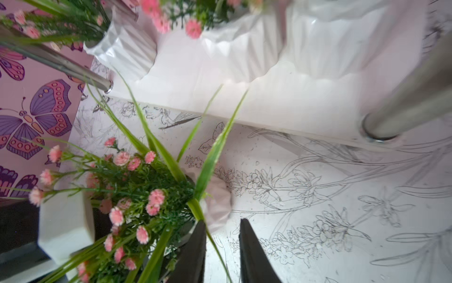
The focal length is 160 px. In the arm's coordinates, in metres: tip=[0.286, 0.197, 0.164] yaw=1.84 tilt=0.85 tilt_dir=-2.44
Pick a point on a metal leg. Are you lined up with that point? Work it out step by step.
Metal leg: at (386, 121)
Going straight down, the gripper lands at: (268, 206)
Offset right in the picture ≈ 0.110 m
Offset up in the picture ≈ 0.068 m
Picture right, in the arm's axes = (cos(yaw), sin(yaw)) = (cos(1.84), sin(1.84)) = (-0.266, 0.964)
Picture up, in the arm's axes = (-sin(yaw), cos(yaw)) = (-0.964, -0.266)
Move = offset right × picture right + offset up × picture up = 0.110 × (-0.266, 0.964) + 0.068 × (-0.964, -0.266) = (-0.095, 0.088) m
Target = tip + move = (0.286, 0.197) + (-0.095, 0.088) = (0.191, 0.285) m
Length of the move = √((-0.095)² + 0.088²) = 0.129 m
Lined up (within 0.02 m)? 0.129 ≥ 0.02, so no
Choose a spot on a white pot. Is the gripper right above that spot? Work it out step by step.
White pot: at (124, 50)
Going straight down, the gripper lands at: (268, 206)
Offset right in the picture ≈ -0.194 m
Offset up in the picture ≈ 0.226 m
Picture right, in the arm's axes = (cos(yaw), sin(yaw)) = (cos(1.84), sin(1.84)) = (-0.266, 0.964)
Picture up, in the arm's axes = (-sin(yaw), cos(yaw)) = (-0.964, -0.266)
Move = offset right × picture right + offset up × picture up = -0.194 × (-0.266, 0.964) + 0.226 × (-0.964, -0.266) = (-0.166, -0.247) m
Target = tip + move = (0.286, 0.197) + (-0.166, -0.247) = (0.120, -0.050) m
Length of the move = √((-0.166)² + (-0.247)²) = 0.298 m
Lined up (within 0.02 m)? 0.298 ≥ 0.02, so no
